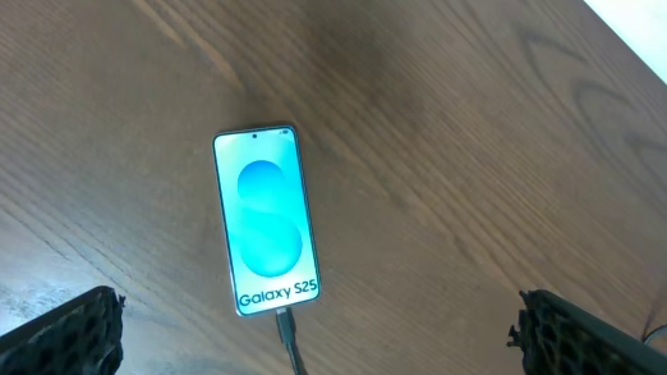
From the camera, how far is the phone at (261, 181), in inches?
13.3in or so.
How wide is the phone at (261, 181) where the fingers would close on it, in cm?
Around 6.8cm across.
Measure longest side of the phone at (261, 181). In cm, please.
I make the phone at (261, 181) about 14.3cm.
